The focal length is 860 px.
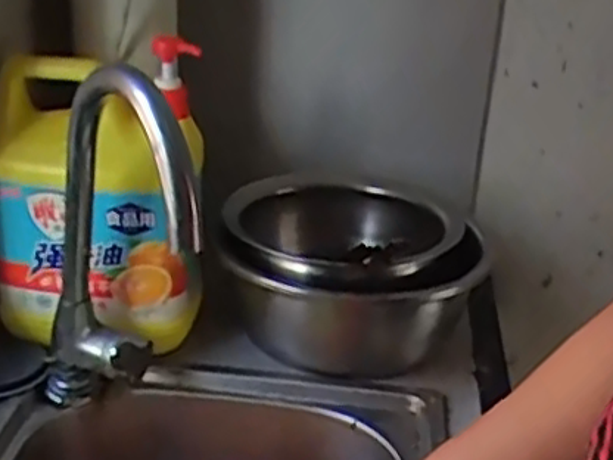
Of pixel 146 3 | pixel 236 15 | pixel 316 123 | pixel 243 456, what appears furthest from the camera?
pixel 316 123

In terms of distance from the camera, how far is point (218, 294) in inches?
35.06

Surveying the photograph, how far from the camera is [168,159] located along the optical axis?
567mm

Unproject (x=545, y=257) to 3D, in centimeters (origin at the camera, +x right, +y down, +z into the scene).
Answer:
(31.6, 3.6, 114.2)

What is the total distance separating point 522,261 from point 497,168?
139 millimetres

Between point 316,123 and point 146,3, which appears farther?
point 316,123

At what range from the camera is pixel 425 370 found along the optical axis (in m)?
0.861

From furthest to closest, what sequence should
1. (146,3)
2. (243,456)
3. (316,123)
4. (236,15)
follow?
(316,123), (236,15), (146,3), (243,456)

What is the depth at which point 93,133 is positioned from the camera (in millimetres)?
687

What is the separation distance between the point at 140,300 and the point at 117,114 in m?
0.203

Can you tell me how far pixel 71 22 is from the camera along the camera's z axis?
3.255 ft

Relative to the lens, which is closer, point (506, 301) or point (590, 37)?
point (590, 37)

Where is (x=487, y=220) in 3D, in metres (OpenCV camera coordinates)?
(0.238, -0.013, 1.139)

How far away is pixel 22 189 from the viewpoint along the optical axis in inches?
31.62

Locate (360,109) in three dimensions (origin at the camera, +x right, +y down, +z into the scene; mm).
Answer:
(70, -156, 1116)

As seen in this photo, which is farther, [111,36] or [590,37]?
[590,37]

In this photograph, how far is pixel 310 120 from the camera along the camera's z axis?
3.488 ft

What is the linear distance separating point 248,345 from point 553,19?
1.668 feet

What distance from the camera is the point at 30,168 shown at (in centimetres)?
81.5

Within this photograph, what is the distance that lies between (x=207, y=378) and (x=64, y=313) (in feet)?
0.500

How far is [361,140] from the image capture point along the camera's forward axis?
3.730 feet

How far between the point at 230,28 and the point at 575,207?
19.64 inches

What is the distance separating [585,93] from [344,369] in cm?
44.9
